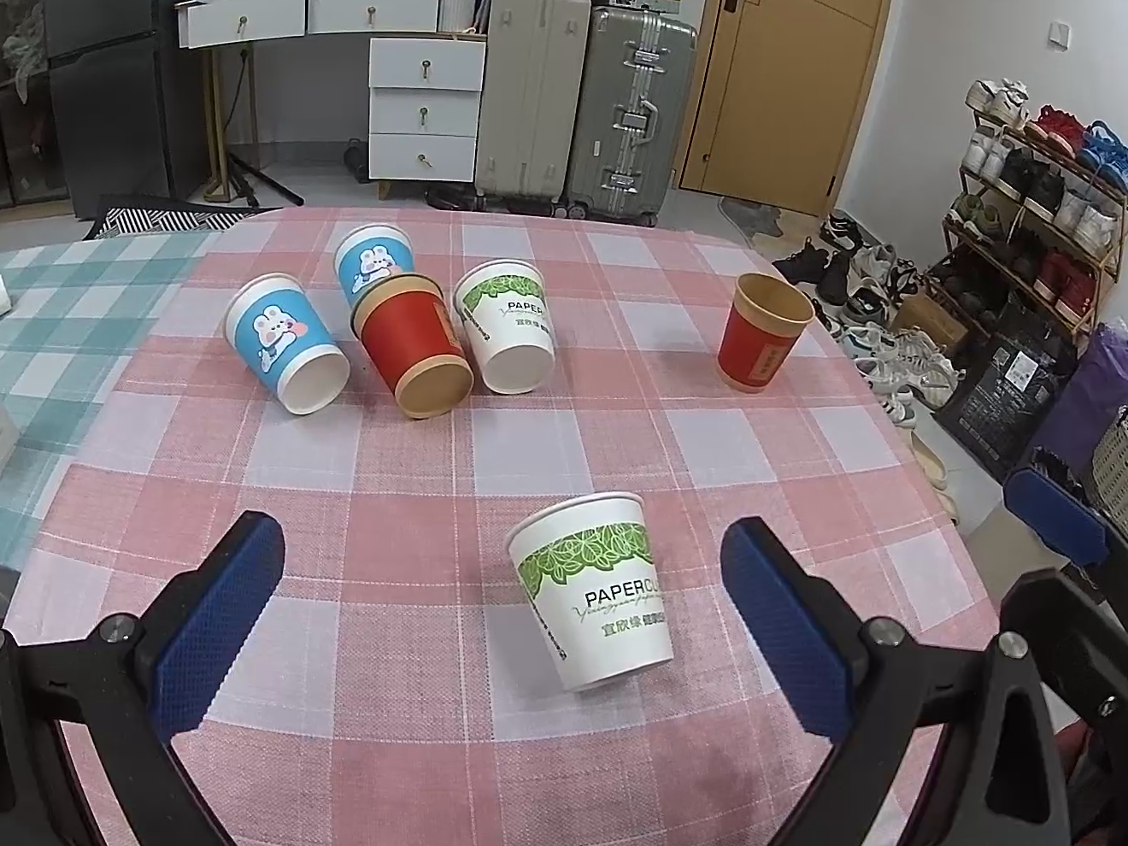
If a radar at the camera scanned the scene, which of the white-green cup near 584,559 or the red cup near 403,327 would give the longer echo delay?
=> The red cup.
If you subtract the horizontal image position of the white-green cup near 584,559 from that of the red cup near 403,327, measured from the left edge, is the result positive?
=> No.
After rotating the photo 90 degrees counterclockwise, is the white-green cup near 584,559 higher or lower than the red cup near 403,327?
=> Higher.
